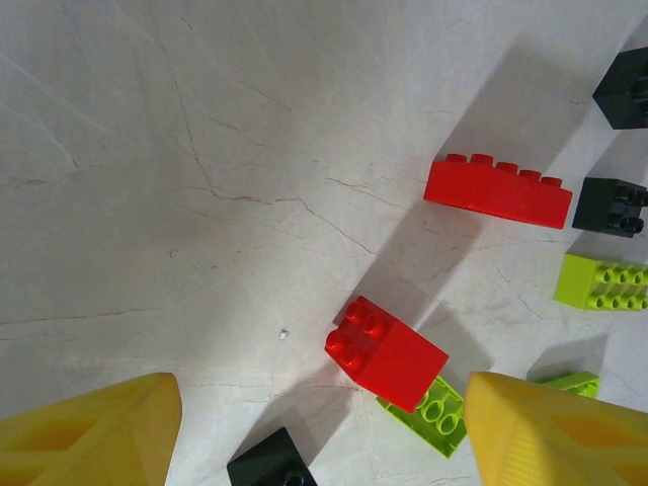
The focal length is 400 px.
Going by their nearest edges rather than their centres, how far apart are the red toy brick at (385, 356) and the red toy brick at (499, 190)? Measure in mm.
55 mm.

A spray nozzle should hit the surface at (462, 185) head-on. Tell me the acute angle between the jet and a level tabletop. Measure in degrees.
1°.

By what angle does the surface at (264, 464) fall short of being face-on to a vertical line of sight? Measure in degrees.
88°.

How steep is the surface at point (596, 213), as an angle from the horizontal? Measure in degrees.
89°.

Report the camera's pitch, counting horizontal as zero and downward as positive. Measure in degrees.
63°.

